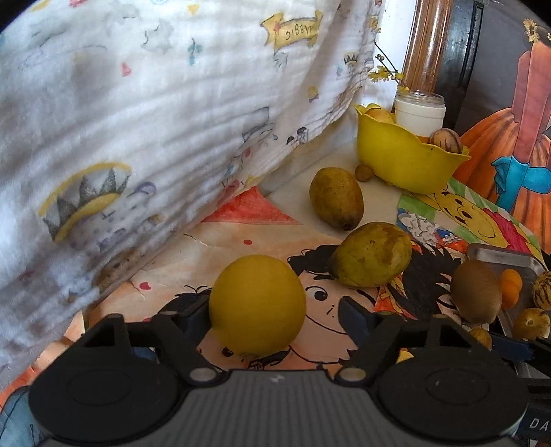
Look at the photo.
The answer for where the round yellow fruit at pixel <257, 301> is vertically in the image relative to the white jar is down.
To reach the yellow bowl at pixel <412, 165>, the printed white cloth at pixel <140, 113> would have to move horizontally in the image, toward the right.
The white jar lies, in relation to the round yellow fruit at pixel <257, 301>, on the right side of it in the image.
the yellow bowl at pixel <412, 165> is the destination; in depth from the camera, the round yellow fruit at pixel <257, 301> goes farther
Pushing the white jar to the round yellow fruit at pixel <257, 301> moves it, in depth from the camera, closer
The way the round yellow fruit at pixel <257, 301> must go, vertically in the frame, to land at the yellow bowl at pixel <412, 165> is up.
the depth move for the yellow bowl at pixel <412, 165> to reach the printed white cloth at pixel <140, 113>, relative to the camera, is closer
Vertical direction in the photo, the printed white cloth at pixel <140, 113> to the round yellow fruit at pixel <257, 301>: down.
